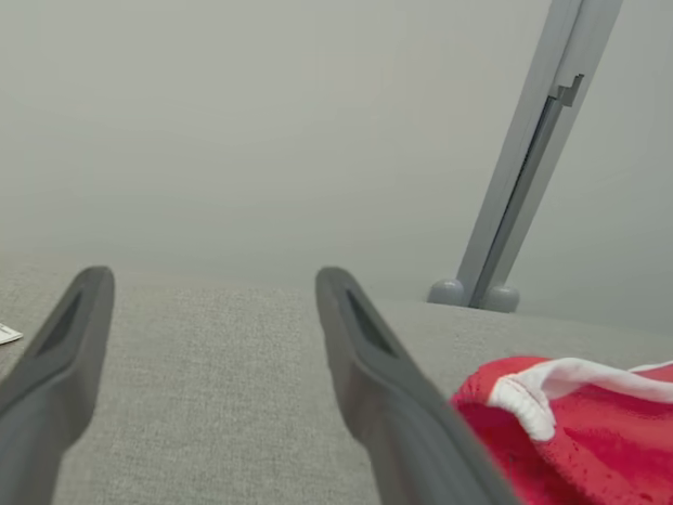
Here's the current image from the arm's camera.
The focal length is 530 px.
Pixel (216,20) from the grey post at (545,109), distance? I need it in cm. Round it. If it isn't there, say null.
Taking depth into account, pixel (216,20) and the grey post at (545,109) are 37 cm apart.
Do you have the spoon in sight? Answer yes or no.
No.
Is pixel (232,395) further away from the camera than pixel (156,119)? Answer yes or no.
No.
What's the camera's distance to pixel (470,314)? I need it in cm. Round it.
Pixel (470,314) appears at a camera distance of 40 cm.
